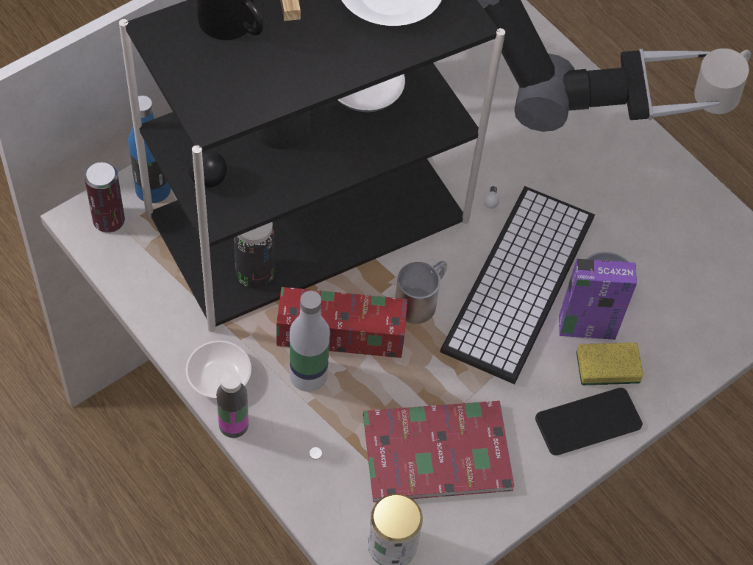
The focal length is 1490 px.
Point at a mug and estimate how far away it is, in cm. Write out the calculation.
Pixel: (722, 79)
Endpoints: (713, 112), (729, 49)
Apparent span = √((729 - 713)² + (112 - 49)²) = 65 px
Actual span ≈ 10.6 cm
Depth = focal length × actual span / apparent span = 1490 × 10.6 / 65 = 243.0 cm
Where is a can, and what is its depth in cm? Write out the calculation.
Pixel: (394, 530)
Endpoints: (370, 526), (420, 533)
Apparent span = √((420 - 370)² + (533 - 526)²) = 50 px
Actual span ≈ 7.2 cm
Depth = focal length × actual span / apparent span = 1490 × 7.2 / 50 = 214.6 cm
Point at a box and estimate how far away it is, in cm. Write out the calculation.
Pixel: (350, 321)
Endpoints: (338, 351), (344, 293)
Apparent span = √((344 - 338)² + (351 - 293)²) = 58 px
Actual span ≈ 9.4 cm
Depth = focal length × actual span / apparent span = 1490 × 9.4 / 58 = 241.5 cm
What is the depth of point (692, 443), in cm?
321.6
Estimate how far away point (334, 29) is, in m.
2.097
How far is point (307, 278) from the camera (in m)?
2.428
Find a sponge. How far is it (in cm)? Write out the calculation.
Pixel: (609, 363)
Endpoints: (578, 364), (641, 362)
Apparent span = √((641 - 578)² + (364 - 362)²) = 63 px
Actual span ≈ 10.0 cm
Depth = focal length × actual span / apparent span = 1490 × 10.0 / 63 = 236.5 cm
